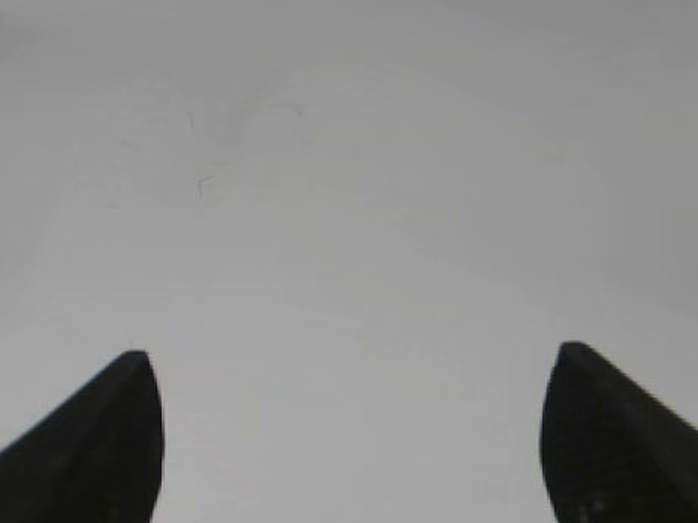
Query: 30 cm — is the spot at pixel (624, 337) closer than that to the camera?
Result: Nope.
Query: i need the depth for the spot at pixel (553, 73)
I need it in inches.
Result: The camera is 19.6 in from the spot at pixel (553, 73).
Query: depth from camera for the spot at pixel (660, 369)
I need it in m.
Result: Around 0.365 m.
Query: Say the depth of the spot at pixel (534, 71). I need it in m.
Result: Somewhere near 0.499 m.
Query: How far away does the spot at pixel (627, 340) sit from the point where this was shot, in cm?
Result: Roughly 37.4 cm from the viewpoint.
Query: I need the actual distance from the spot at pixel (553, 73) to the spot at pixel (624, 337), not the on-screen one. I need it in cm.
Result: Somewhere around 20.7 cm.
